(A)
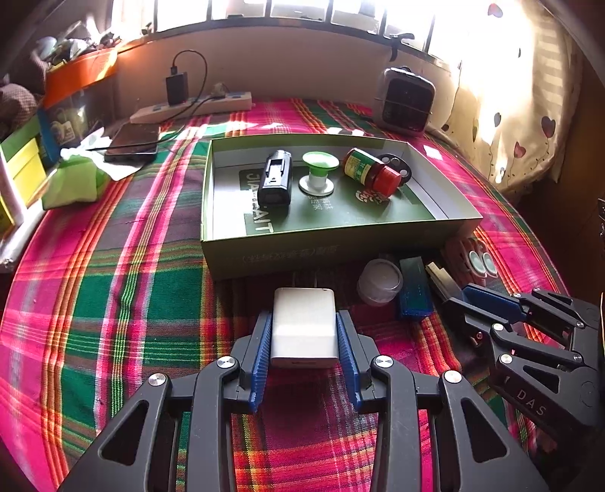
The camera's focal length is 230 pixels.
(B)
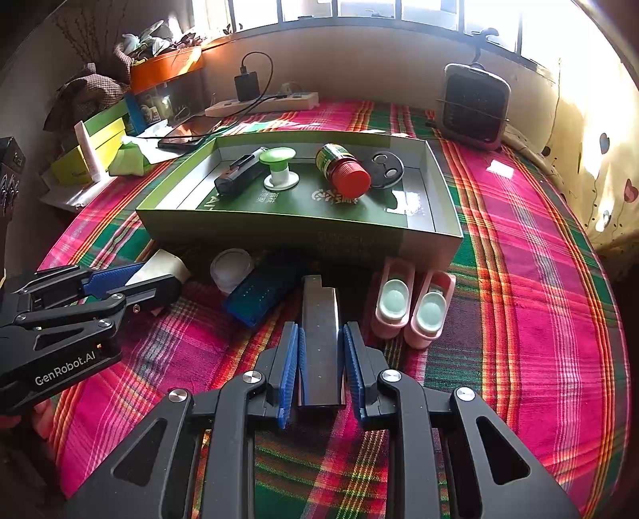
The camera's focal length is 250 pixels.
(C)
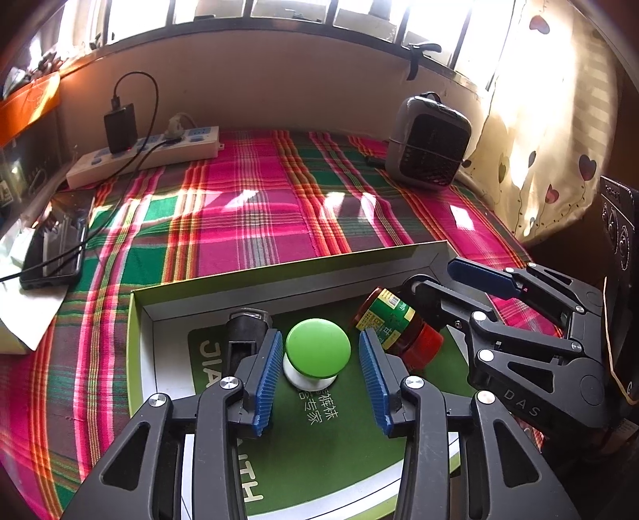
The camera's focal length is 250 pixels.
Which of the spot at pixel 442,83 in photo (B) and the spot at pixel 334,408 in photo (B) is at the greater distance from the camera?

The spot at pixel 442,83 in photo (B).

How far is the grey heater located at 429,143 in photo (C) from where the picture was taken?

278mm.

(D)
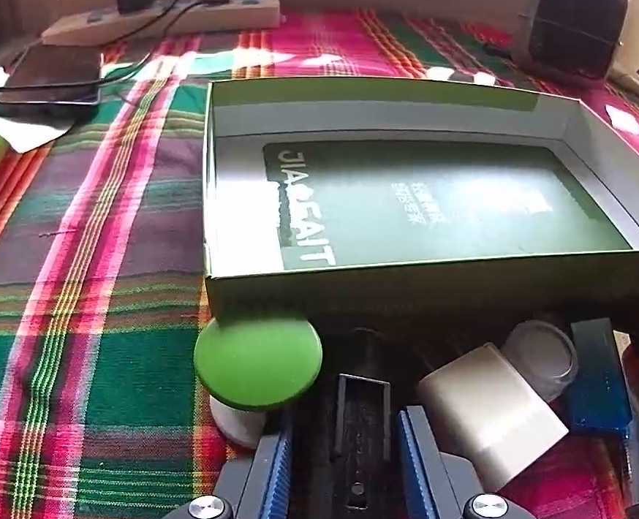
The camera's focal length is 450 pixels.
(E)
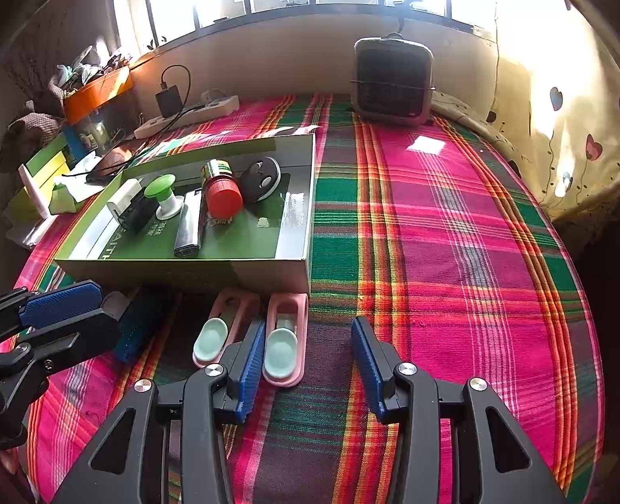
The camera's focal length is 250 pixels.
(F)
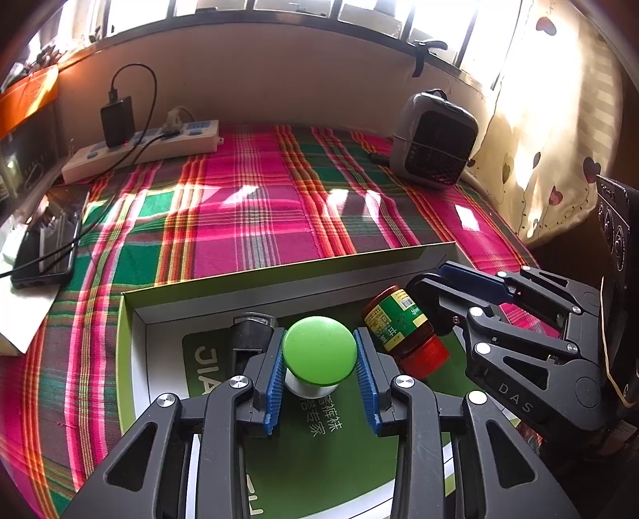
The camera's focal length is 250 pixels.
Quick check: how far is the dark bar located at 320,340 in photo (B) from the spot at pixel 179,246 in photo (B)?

143mm.

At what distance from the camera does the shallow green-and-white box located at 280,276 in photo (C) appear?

152mm.

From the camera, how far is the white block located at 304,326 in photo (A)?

111mm.

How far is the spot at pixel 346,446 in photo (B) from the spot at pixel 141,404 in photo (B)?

120mm.

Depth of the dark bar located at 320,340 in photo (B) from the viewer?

115mm.

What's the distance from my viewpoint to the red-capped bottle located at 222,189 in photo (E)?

171mm.

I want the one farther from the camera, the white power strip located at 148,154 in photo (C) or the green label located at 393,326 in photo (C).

The white power strip.

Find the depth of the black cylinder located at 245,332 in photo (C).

126mm.

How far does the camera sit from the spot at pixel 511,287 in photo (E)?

131mm.

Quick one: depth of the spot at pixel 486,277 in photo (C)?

143mm.

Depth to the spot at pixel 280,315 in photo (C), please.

163mm.

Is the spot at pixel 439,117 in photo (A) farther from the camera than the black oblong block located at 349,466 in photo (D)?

Yes.

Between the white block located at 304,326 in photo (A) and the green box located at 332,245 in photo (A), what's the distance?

56mm.

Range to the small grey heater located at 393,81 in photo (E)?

263mm.

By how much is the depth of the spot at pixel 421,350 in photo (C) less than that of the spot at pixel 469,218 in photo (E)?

41mm.

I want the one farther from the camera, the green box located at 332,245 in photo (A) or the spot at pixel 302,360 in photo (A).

The green box located at 332,245 in photo (A).

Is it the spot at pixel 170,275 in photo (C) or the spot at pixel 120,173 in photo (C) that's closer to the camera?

The spot at pixel 170,275 in photo (C).

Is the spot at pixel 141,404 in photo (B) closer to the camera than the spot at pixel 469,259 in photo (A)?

Yes.

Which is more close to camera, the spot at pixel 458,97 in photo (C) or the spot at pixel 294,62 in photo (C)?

The spot at pixel 294,62 in photo (C).

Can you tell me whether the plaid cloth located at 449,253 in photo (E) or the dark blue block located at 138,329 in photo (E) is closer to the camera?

The dark blue block.

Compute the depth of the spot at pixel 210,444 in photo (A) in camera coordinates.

42mm.

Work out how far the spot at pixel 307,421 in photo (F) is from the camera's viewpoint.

115mm.

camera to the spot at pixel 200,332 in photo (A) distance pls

122mm.

